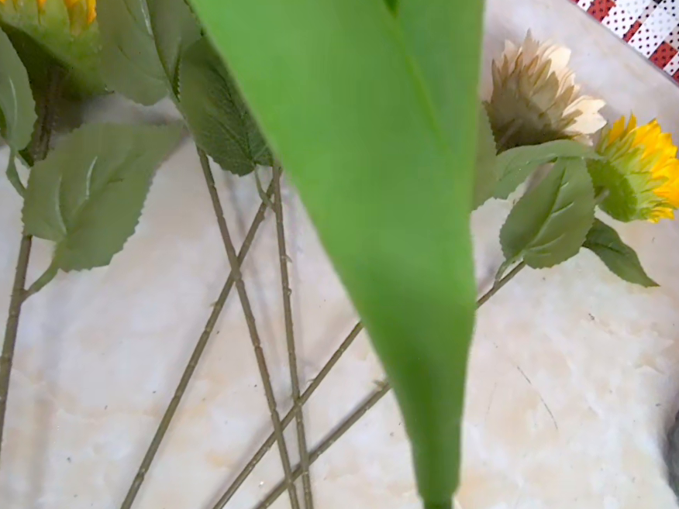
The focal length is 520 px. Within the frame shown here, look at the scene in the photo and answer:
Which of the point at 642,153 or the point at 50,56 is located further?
the point at 642,153

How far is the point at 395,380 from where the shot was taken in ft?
0.228

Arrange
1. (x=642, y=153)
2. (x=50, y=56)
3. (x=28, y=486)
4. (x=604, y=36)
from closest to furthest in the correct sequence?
(x=28, y=486), (x=50, y=56), (x=642, y=153), (x=604, y=36)

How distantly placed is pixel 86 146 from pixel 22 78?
0.037m

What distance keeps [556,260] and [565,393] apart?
3.55 inches

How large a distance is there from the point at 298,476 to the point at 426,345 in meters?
0.256

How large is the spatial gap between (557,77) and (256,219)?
0.217m

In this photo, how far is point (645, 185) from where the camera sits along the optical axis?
1.102 feet

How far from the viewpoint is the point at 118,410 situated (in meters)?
0.297

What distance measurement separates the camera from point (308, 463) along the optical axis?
0.299 meters

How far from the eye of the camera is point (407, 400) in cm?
7.0

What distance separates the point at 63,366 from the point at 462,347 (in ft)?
0.922

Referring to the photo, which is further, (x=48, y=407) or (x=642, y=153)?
(x=642, y=153)

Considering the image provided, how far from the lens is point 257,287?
1.076 ft

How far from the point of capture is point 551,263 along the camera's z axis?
12.62 inches

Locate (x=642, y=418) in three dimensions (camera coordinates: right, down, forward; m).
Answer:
(0.219, 0.111, 0.340)

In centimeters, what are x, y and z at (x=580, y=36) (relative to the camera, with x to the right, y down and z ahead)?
(22.3, -18.8, 45.0)

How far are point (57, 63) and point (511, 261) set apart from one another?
11.20 inches

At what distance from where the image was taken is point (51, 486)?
282 millimetres

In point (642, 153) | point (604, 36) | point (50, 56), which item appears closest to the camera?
point (50, 56)

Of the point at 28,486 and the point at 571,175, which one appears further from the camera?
the point at 571,175

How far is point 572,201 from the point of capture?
0.335 metres

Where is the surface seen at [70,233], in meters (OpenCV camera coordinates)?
(-0.132, -0.010, 0.297)
